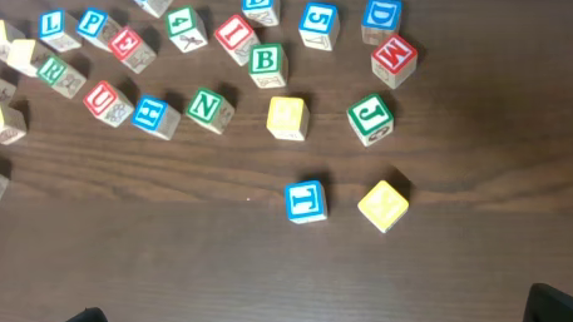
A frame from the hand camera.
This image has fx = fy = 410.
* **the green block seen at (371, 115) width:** 3.0 centimeters
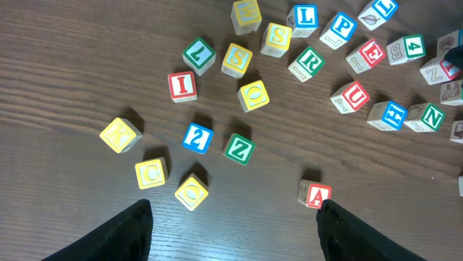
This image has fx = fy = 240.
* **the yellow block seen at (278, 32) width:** 3.0 centimeters
